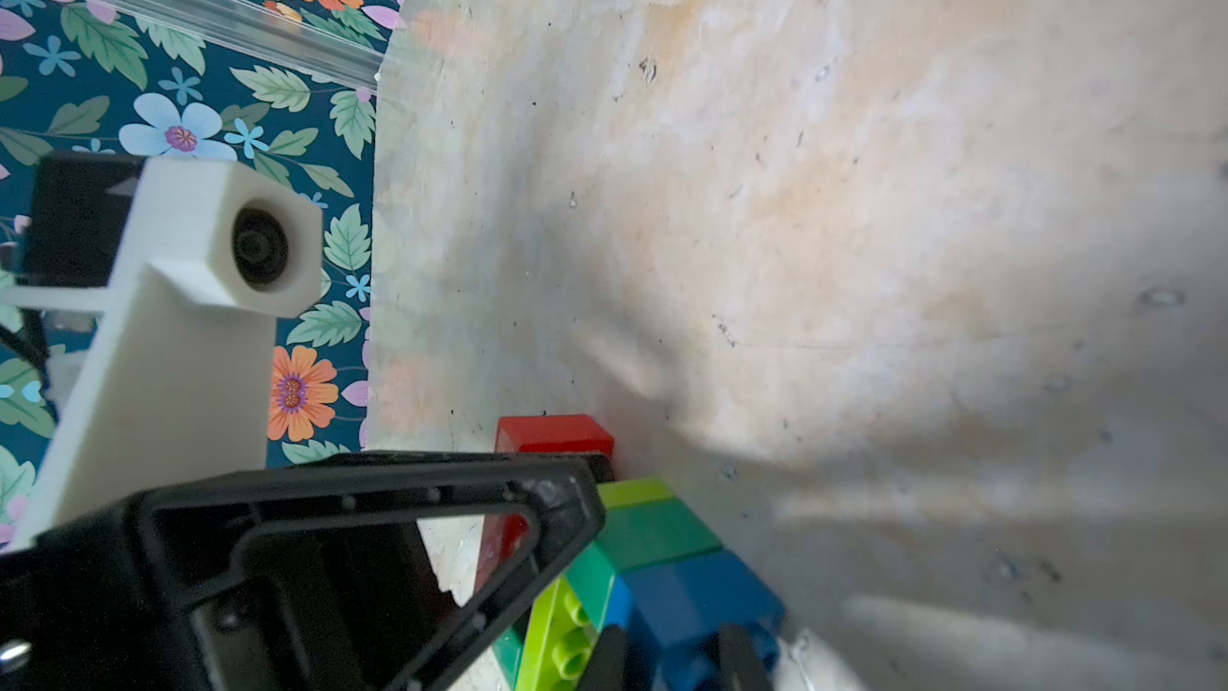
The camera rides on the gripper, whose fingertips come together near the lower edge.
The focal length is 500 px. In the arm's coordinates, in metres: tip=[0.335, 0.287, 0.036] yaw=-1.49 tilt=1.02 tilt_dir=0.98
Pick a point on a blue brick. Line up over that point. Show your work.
Blue brick: at (685, 597)
Spot straight below the gripper: (755, 619)
Error right in the picture: about 0.001 m
Error up in the picture: about 0.008 m
Picture right, in the arm's axes = (cos(yaw), sin(yaw)) = (cos(-1.49), sin(-1.49)) = (0.081, -0.997)
Picture up, in the arm's axes = (-sin(yaw), cos(yaw)) = (0.997, 0.081)
Move = error right * picture right + error up * picture up = 0.001 * (0.081, -0.997) + 0.008 * (0.997, 0.081) = (0.008, 0.000) m
New position = tip + move = (0.335, 0.287) + (0.008, 0.000) = (0.343, 0.287) m
Length of the move = sqrt(0.008^2 + 0.000^2) = 0.008 m
Lined up already (within 0.02 m)? 0.008 < 0.02, so yes
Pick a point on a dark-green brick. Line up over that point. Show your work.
Dark-green brick: at (657, 530)
Spot straight below the gripper: (755, 619)
Error right in the picture: about -0.017 m
Error up in the picture: about 0.017 m
Picture right, in the arm's axes = (cos(yaw), sin(yaw)) = (cos(-1.49), sin(-1.49)) = (0.081, -0.997)
Picture up, in the arm's axes = (-sin(yaw), cos(yaw)) = (0.997, 0.081)
Move = error right * picture right + error up * picture up = -0.017 * (0.081, -0.997) + 0.017 * (0.997, 0.081) = (0.016, 0.018) m
New position = tip + move = (0.335, 0.287) + (0.016, 0.018) = (0.351, 0.305) m
Length of the move = sqrt(0.016^2 + 0.018^2) = 0.024 m
Lined up already (within 0.02 m)? 0.024 >= 0.02, so no
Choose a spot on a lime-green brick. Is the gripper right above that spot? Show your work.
Lime-green brick: at (561, 659)
Spot straight below the gripper: (755, 619)
Error right in the picture: about -0.034 m
Error up in the picture: about -0.012 m
Picture right, in the arm's axes = (cos(yaw), sin(yaw)) = (cos(-1.49), sin(-1.49)) = (0.081, -0.997)
Picture up, in the arm's axes = (-sin(yaw), cos(yaw)) = (0.997, 0.081)
Move = error right * picture right + error up * picture up = -0.034 * (0.081, -0.997) + (-0.012) * (0.997, 0.081) = (-0.015, 0.033) m
New position = tip + move = (0.335, 0.287) + (-0.015, 0.033) = (0.320, 0.320) m
Length of the move = sqrt((-0.015)^2 + 0.033^2) = 0.036 m
Lined up (within 0.02 m)? 0.036 >= 0.02, so no
